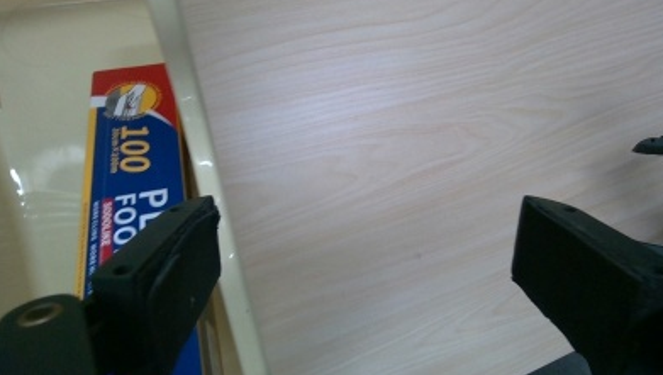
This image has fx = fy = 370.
- I'd like to know which is nearer the camera: the surface at (375, 99) or the long blue food-wrap box at (126, 192).
- the long blue food-wrap box at (126, 192)
- How do the surface at (2, 289) and the surface at (117, 190) compare, which is closer to the camera?
- the surface at (117, 190)
- What is the depth value of the surface at (596, 270)? (Unit: inches)
- 2.8 inches
- Is the surface at (239, 241) less than 30 inches out from the lens?
- yes
- How much distance separates the camera from the surface at (568, 146)? (Unit: inches)
- 15.3 inches
